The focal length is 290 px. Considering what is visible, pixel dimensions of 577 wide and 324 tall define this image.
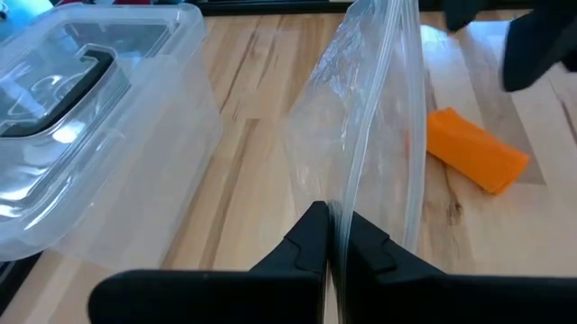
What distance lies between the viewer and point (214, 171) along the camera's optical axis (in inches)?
14.30

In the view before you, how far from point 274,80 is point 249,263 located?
11.13 inches

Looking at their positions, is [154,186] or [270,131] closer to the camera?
[154,186]

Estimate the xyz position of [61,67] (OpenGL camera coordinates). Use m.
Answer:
(-0.198, 0.084, -0.249)

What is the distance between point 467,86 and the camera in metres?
0.405

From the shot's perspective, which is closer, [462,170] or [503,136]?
[462,170]

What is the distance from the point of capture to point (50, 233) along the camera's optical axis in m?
0.162

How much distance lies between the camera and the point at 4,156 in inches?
7.55

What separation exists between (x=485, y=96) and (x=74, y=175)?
0.461 m

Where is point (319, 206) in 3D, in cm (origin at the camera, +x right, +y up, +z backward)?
(1.0, -1.4, -9.8)

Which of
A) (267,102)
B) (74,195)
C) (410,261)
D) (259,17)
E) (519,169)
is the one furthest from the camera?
(259,17)

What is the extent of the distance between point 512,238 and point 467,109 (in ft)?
0.580

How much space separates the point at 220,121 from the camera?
1.318ft

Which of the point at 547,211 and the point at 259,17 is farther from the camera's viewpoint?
the point at 259,17

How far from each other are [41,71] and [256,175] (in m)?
0.222

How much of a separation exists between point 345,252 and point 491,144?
0.293 meters

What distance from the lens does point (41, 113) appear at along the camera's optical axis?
0.705 ft

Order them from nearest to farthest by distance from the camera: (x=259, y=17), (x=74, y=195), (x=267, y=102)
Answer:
(x=74, y=195)
(x=267, y=102)
(x=259, y=17)

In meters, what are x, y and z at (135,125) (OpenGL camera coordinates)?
(-0.117, 0.030, -0.217)

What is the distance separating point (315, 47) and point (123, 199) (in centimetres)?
38.5

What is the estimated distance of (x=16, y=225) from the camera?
15.6 cm

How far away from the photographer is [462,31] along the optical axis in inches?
18.88

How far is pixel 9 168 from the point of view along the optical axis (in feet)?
0.604
